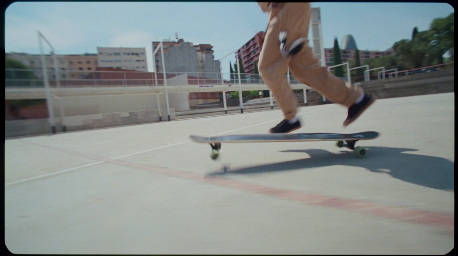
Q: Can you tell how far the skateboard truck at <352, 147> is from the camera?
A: 123.1 centimetres
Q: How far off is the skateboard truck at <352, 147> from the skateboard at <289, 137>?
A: 33.4 centimetres
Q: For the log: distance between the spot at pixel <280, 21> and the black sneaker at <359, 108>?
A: 50.2 centimetres
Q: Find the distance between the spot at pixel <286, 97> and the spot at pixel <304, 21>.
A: 33.8 centimetres
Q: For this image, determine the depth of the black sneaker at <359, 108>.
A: 118.2 centimetres
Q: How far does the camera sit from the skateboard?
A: 111.3 centimetres
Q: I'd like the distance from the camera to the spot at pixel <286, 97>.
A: 129.4 centimetres
